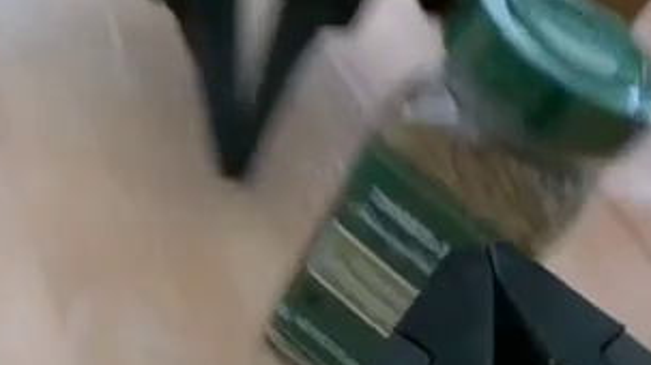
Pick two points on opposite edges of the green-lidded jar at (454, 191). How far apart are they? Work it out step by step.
Physical size ≈ 3.9 cm
Endpoints: (370, 139), (544, 247)
Size in pixels = √((544 − 370)² + (247 − 139)²) = 205 px
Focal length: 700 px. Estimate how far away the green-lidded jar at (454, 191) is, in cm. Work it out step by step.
Distance from the camera = focal length × physical size ÷ size in pixels = 700 × 3.9 ÷ 205 = 13.3 cm
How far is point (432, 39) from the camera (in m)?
0.35
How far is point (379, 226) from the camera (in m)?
0.14
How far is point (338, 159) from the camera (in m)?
0.25
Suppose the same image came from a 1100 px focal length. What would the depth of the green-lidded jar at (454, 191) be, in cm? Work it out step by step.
Distance from the camera = focal length × physical size ÷ size in pixels = 1100 × 3.9 ÷ 205 = 20.9 cm
